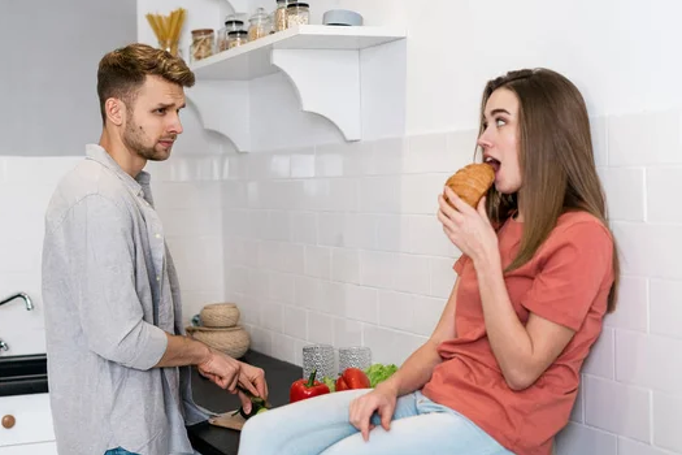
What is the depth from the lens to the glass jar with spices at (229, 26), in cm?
303.3
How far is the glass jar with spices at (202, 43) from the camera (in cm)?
318.9
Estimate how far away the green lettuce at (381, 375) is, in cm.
244.7
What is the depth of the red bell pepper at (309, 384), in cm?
237.3
